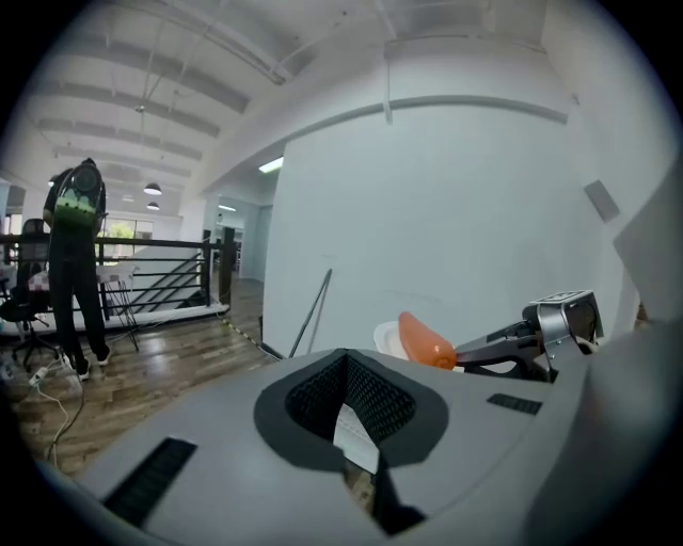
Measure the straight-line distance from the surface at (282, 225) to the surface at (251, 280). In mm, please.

3759 mm

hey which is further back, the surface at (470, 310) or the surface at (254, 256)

the surface at (254, 256)

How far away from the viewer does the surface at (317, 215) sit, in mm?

1109 mm

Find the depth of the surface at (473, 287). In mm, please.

650 mm

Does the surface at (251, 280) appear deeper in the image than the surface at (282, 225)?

yes

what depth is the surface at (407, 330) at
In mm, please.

225 mm

